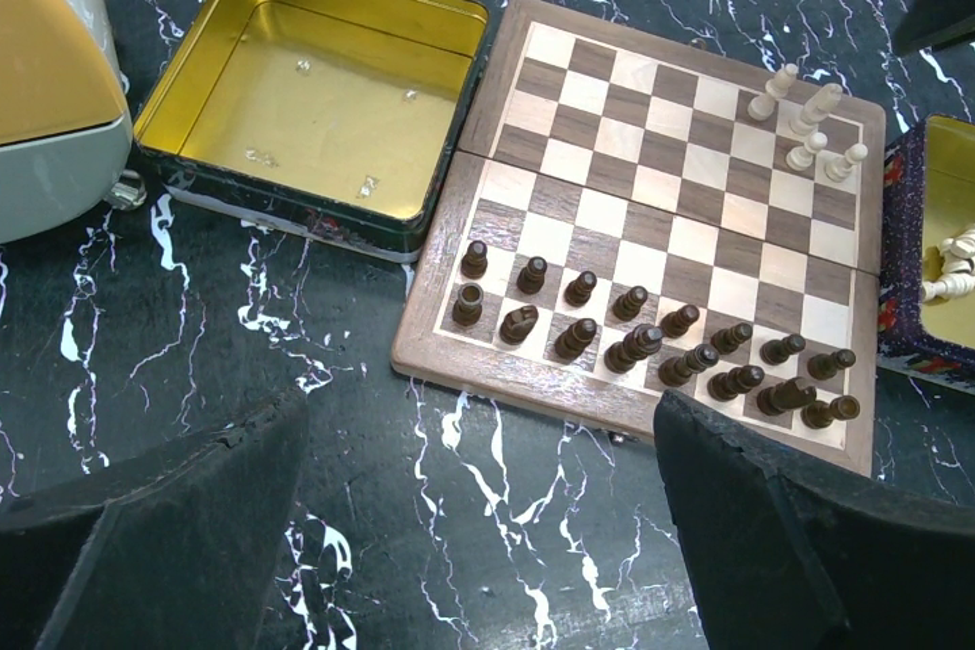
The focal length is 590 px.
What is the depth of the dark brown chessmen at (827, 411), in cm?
31.0
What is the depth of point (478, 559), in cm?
32.4
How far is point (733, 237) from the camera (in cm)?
37.6
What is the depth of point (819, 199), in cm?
39.3
